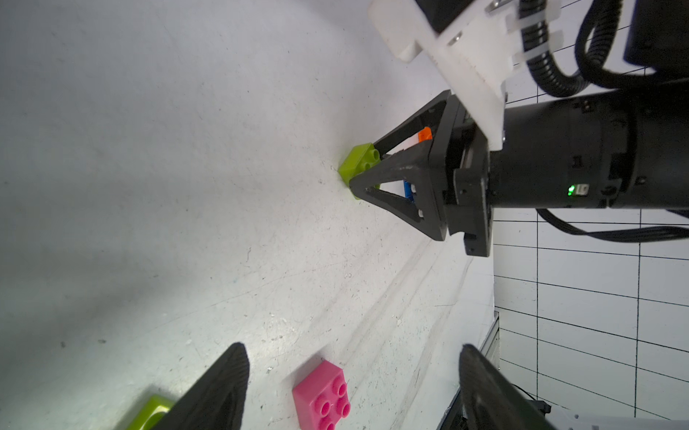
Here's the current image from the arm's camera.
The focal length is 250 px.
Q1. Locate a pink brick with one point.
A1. column 321, row 396

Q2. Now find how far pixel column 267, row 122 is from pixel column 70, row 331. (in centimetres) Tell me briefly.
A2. Around 12.4 cm.

